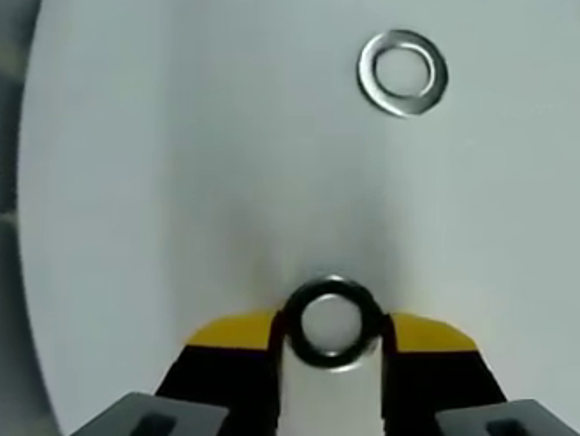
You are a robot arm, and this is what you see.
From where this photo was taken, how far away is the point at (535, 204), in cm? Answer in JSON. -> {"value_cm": 12.0}
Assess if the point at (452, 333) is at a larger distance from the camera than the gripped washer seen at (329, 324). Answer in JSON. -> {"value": false}
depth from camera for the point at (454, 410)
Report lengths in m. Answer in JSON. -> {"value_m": 0.066}
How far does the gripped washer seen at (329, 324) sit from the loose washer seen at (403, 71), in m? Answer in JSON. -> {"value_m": 0.096}
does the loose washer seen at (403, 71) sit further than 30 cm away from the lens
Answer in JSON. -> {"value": false}
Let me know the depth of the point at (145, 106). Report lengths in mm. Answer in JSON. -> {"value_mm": 138}
